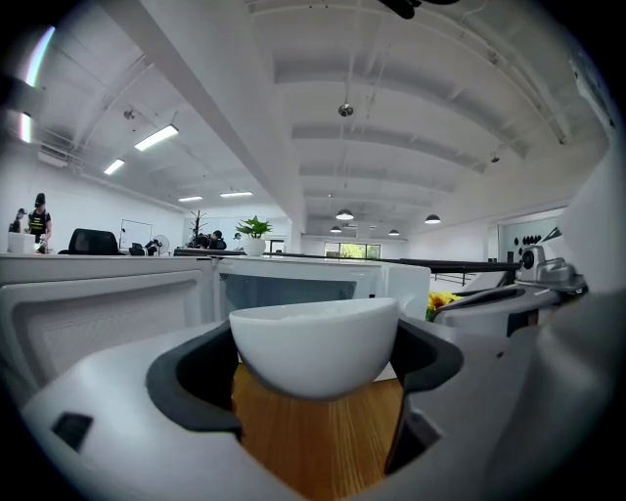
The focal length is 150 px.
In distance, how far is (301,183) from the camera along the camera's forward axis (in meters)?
4.563

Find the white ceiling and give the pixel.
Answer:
(391, 99)

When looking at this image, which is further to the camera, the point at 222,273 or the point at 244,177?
the point at 244,177

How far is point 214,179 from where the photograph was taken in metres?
3.702

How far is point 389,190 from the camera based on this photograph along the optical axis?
4438 millimetres

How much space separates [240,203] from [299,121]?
3.344m

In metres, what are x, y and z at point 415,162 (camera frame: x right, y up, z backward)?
(2.747, 2.387, -3.177)

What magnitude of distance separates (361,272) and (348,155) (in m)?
4.023

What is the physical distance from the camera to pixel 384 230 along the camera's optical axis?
234.25 inches

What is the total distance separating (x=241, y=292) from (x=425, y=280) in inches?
18.39

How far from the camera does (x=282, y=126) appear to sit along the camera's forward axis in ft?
7.402

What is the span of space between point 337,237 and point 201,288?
5792mm

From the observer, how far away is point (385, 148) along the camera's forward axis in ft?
9.479

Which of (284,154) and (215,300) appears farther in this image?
(284,154)

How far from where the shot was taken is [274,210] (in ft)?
15.999

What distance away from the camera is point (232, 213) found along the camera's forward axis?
4669 millimetres

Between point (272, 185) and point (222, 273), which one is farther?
point (272, 185)

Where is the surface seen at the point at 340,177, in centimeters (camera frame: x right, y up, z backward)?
(82.7, 221.5, -413.4)
